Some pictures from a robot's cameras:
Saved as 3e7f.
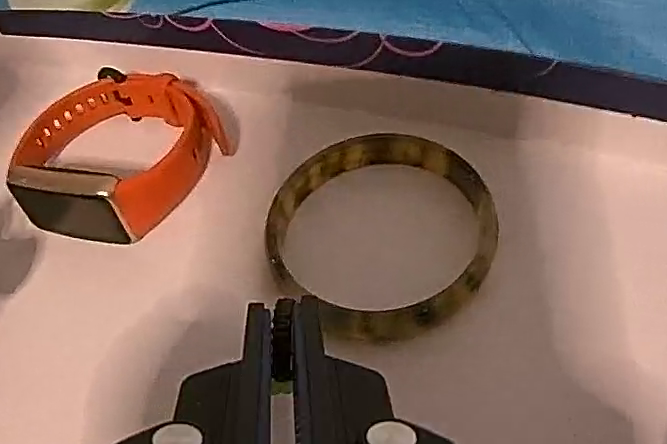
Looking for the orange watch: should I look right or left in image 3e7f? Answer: left
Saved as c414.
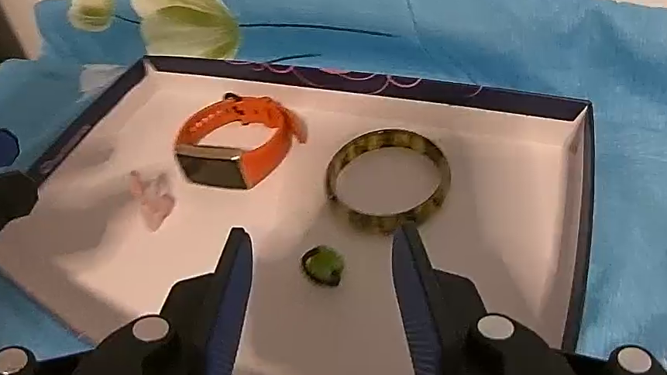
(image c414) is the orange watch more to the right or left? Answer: left
